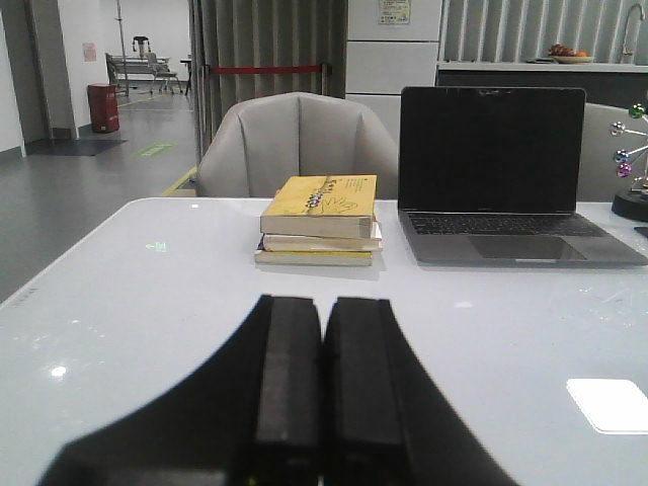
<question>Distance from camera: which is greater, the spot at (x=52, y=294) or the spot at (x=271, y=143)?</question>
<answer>Probably the spot at (x=271, y=143).</answer>
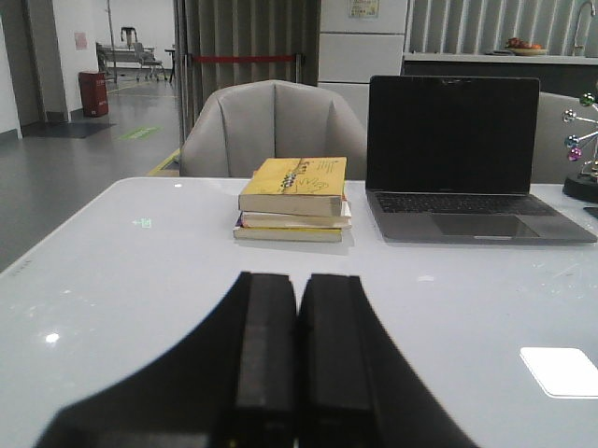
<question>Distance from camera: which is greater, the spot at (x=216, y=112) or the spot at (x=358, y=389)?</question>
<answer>Probably the spot at (x=216, y=112).</answer>
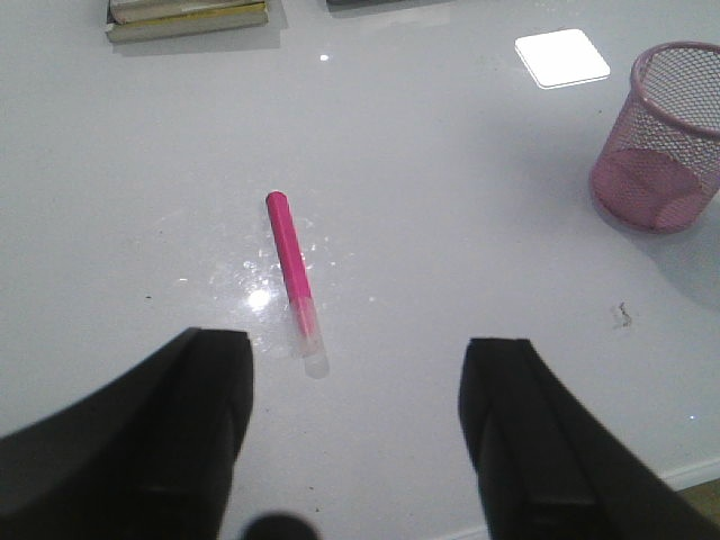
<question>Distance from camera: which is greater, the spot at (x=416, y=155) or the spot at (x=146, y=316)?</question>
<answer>Probably the spot at (x=416, y=155).</answer>
